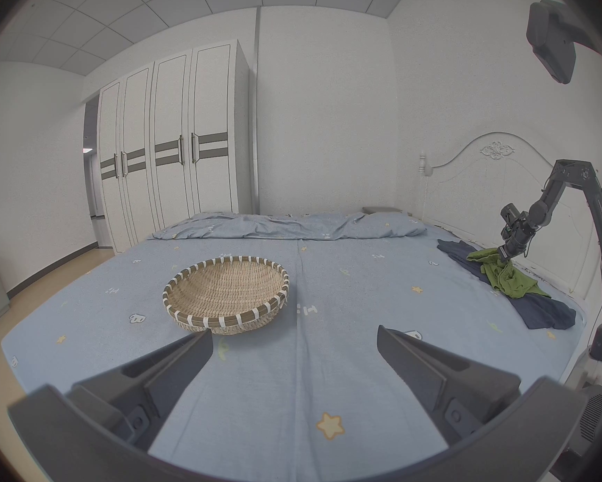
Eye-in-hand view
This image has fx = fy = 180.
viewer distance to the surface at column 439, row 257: 66.6 centimeters
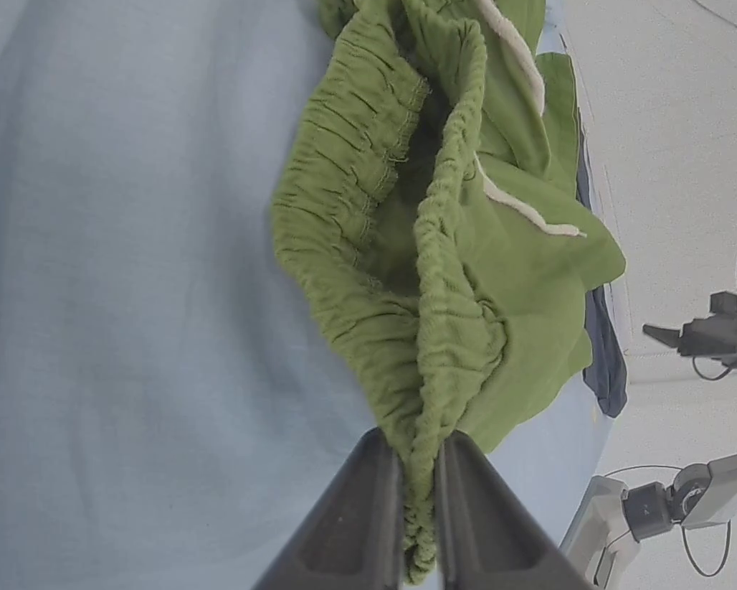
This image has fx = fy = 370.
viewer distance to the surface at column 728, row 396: 64.0 centimeters
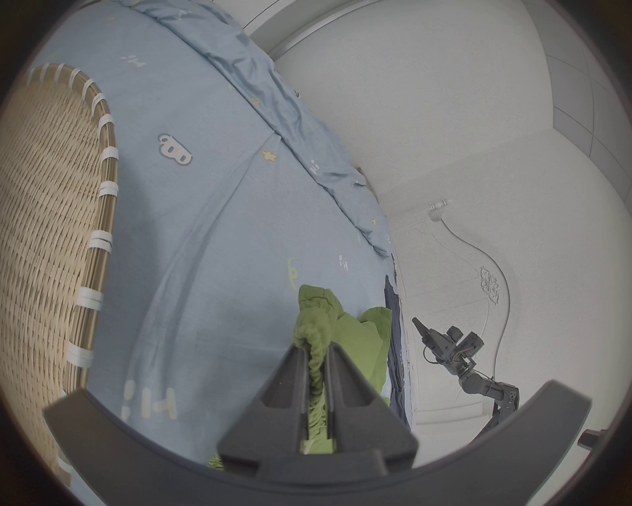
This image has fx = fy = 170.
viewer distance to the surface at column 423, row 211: 119.0 centimeters
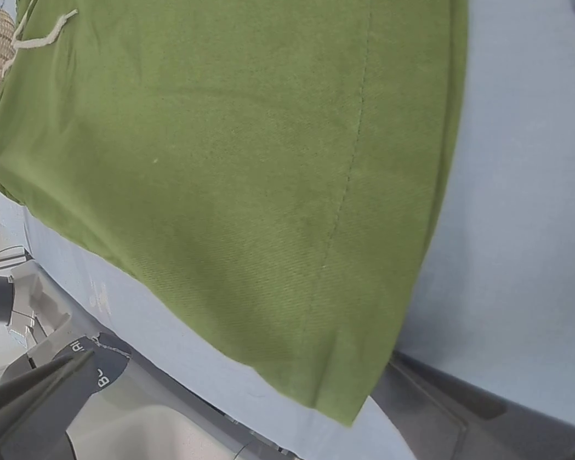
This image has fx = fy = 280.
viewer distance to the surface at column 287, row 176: 8.7 centimeters
